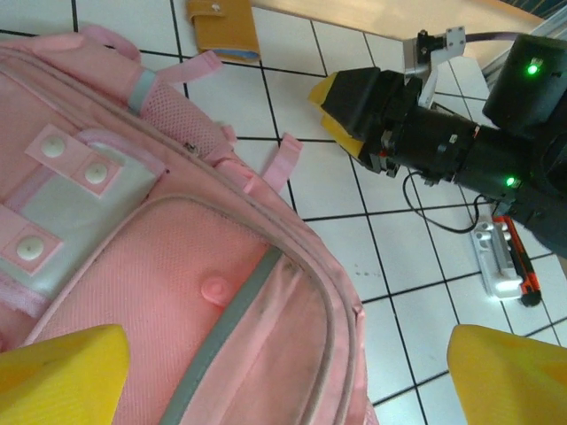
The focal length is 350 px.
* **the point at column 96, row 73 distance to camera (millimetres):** 274
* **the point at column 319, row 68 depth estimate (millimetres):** 481
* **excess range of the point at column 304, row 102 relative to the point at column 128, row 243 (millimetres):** 226
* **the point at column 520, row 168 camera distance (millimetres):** 276
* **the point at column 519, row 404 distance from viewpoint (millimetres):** 68
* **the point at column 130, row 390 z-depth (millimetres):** 202
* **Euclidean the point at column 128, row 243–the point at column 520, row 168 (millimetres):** 297
